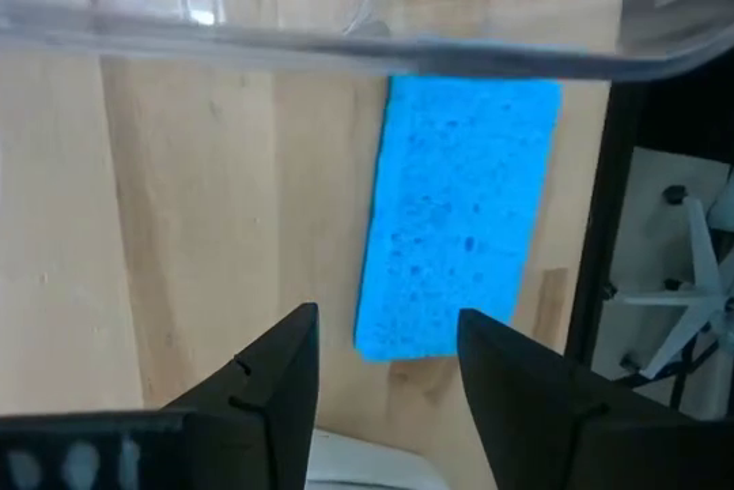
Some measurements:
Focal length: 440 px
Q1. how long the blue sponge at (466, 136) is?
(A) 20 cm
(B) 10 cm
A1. B

